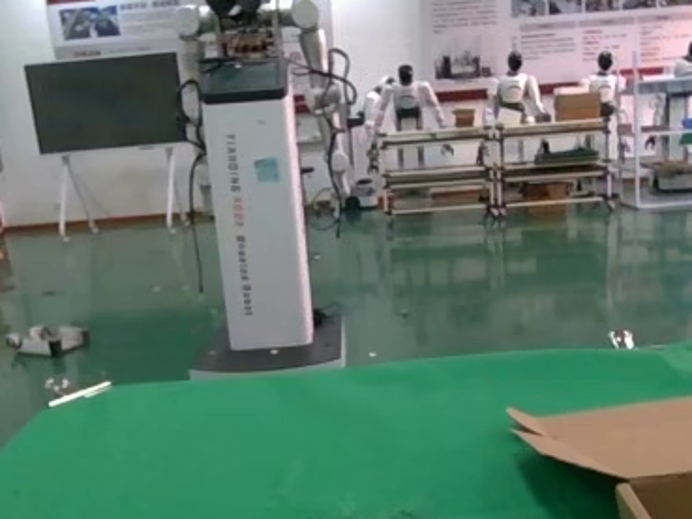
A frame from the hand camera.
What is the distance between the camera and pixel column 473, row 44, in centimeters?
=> Approximately 639.7 cm.
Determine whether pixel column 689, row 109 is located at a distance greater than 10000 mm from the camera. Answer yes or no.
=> no
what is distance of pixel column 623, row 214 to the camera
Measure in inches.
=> It's 215.5 in away.
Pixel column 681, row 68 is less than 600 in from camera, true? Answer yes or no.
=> yes
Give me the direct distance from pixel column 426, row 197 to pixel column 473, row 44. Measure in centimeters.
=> Just about 142.4 cm.
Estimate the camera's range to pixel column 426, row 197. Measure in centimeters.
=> The depth is 605.2 cm.
